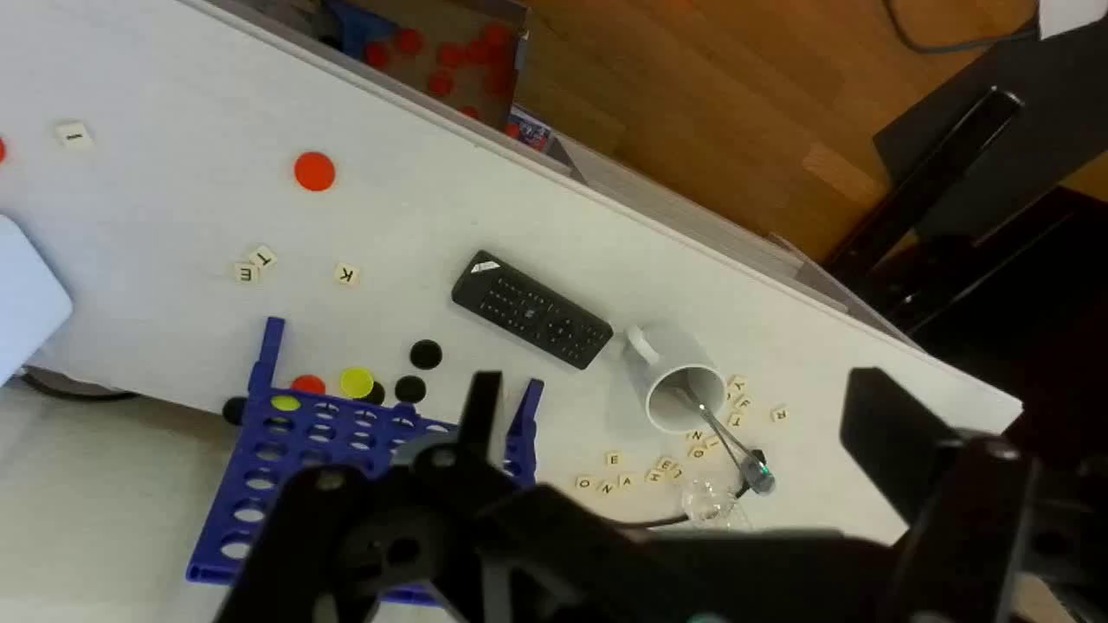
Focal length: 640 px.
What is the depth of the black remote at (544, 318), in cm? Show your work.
True span ≈ 16.0 cm
Edge pixels: (463, 273), (600, 349)
Span in pixels = √((600 - 463)² + (349 - 273)²) = 157 px
Depth = focal length × true span / span in pixels = 640 × 16.0 / 157 = 65.2 cm
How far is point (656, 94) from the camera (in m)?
1.180
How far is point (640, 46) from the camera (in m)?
1.130
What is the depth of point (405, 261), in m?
0.592
